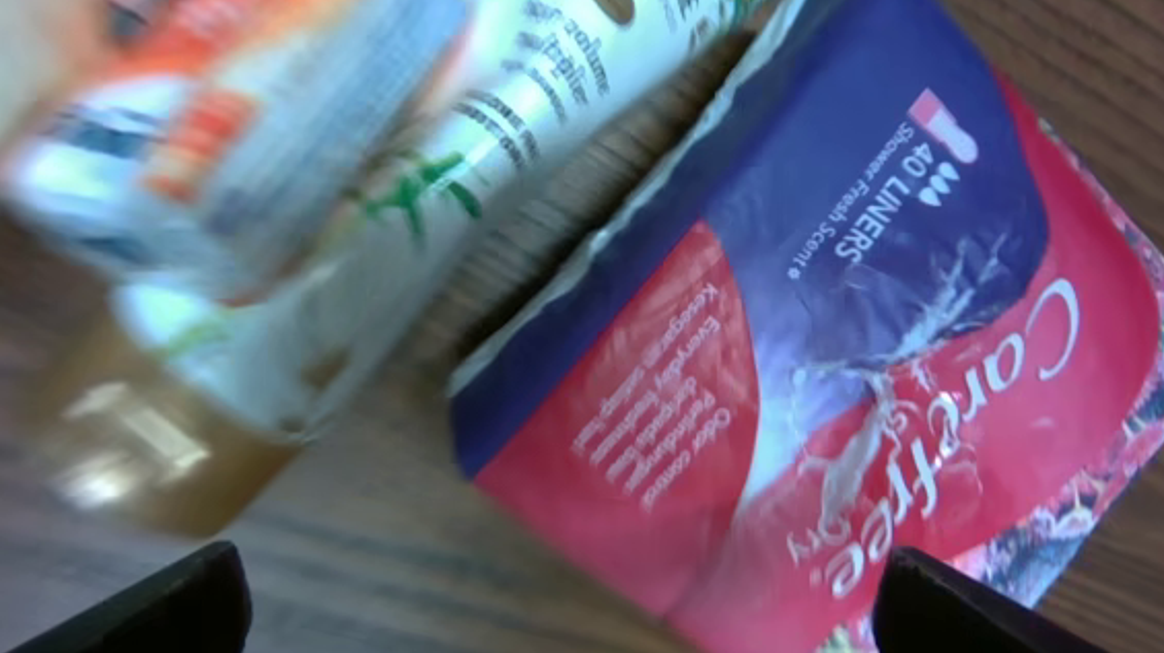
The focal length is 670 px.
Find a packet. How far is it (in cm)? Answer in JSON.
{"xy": [864, 353], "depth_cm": 12.1}
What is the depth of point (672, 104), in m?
0.168
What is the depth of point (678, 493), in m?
0.120
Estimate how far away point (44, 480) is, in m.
0.148
